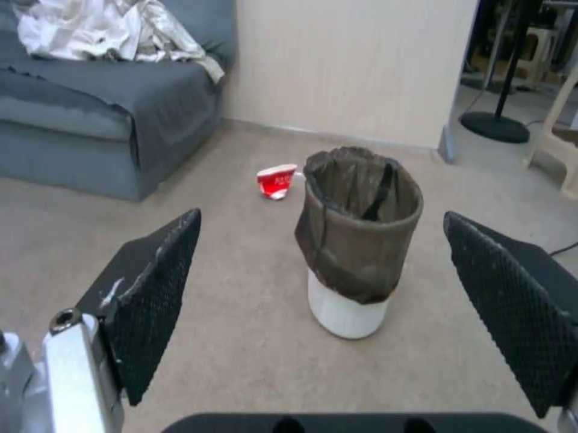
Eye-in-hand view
distance camera pixel (530,41)
Answer in a sentence. -> Measured from the camera, pixel (530,41) is 329 cm away.
Which is the more distant of pixel (225,364) and pixel (519,128)? Answer in a sentence. -> Given pixel (225,364) and pixel (519,128), the farther one from the lens is pixel (519,128).
Find the depth of pixel (76,179). Answer in a sentence. -> Seen from the camera, pixel (76,179) lies at a depth of 97 cm.
Would pixel (198,281) be farther from the viewpoint than pixel (25,184)? Answer yes or no. -> no
i need the depth for pixel (188,332)
Answer in a sentence. -> The photo places pixel (188,332) at a depth of 62 cm.
